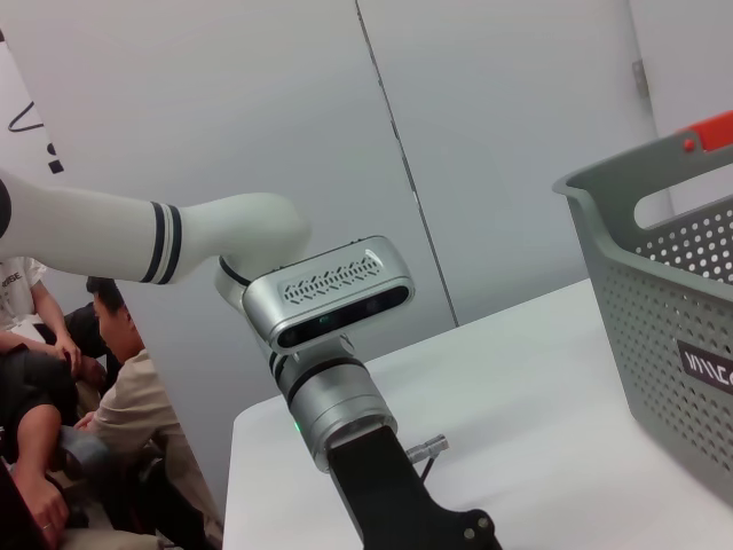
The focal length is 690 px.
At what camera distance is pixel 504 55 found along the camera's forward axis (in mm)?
830

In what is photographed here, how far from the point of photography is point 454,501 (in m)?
0.519

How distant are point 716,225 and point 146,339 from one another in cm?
66.0

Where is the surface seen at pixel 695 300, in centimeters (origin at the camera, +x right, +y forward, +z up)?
(17.1, 37.2, -1.2)

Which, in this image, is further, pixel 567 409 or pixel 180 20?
pixel 180 20

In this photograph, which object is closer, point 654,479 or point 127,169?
point 654,479

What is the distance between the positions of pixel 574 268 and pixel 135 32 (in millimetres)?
607

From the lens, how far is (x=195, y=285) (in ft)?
2.877

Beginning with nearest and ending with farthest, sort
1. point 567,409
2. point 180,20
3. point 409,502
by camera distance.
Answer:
1. point 409,502
2. point 567,409
3. point 180,20

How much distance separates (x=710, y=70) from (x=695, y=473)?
1.496 ft

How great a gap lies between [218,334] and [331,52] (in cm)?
37.7

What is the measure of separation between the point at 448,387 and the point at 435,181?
290mm

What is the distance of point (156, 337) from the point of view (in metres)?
0.888

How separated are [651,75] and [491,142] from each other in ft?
0.637

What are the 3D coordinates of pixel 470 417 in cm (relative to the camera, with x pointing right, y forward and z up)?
(8.7, 62.5, -12.5)

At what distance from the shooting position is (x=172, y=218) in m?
0.515

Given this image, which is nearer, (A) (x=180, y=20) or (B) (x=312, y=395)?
(B) (x=312, y=395)

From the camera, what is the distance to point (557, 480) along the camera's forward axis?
1.650 feet

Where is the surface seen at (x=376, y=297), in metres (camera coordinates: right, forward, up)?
(0.002, 0.454, -0.013)

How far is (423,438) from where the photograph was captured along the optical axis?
0.616 meters

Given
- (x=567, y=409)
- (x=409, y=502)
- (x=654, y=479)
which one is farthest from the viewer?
(x=567, y=409)

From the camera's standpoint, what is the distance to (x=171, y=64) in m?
0.813

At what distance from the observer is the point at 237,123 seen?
835 mm
